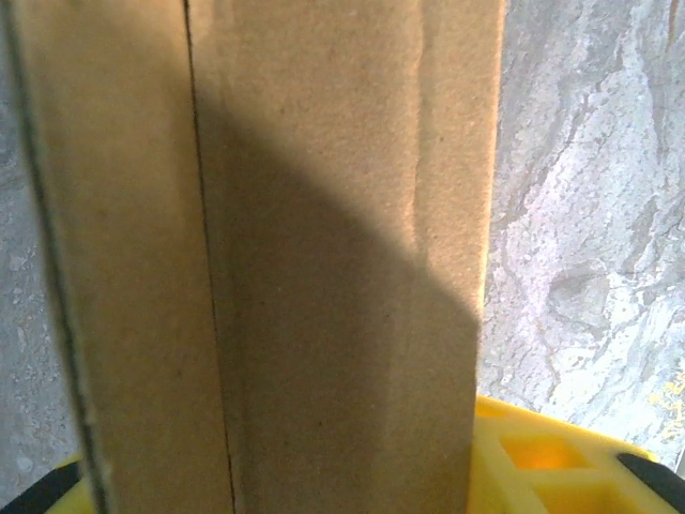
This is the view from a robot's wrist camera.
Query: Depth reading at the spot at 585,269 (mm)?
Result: 197
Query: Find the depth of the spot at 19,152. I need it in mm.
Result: 202
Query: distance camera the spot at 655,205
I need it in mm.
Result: 187
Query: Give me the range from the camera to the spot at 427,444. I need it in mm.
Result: 66
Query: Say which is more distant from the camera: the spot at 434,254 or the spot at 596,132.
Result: spot at 596,132
